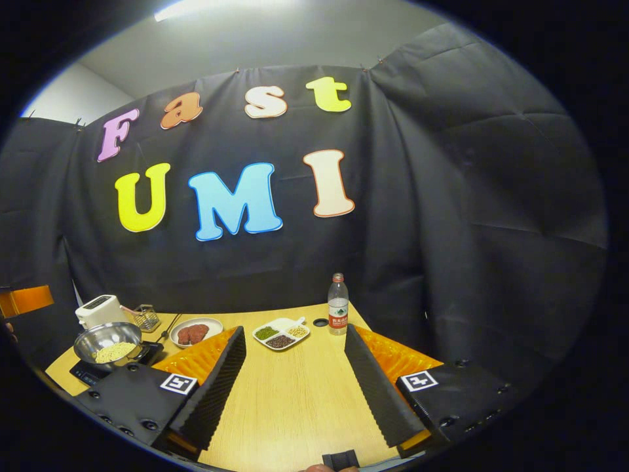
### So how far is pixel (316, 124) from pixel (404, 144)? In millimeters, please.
396 millimeters

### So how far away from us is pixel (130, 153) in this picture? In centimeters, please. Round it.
63 centimeters

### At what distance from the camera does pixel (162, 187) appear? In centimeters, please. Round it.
69 centimeters

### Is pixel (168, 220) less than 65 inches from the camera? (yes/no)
Yes

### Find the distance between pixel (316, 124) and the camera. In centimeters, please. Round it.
81 centimeters

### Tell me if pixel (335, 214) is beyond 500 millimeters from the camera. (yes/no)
Yes

